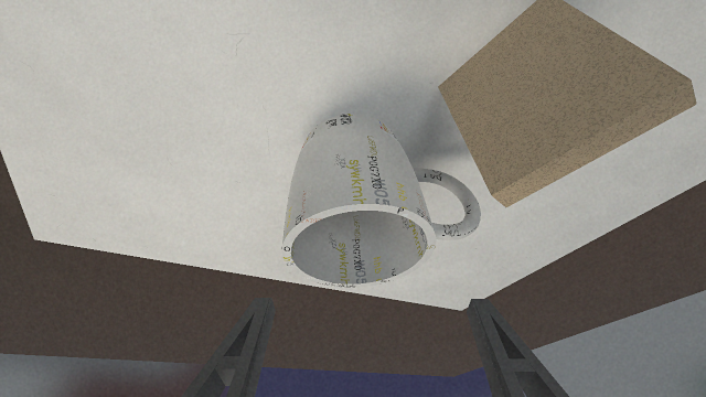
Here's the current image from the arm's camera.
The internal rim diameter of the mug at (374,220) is 8 cm.
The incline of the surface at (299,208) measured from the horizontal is 89°.
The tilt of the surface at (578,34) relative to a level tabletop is 90°.
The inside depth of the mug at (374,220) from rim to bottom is 8 cm.
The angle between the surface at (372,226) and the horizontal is 86°.
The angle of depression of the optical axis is 41°.
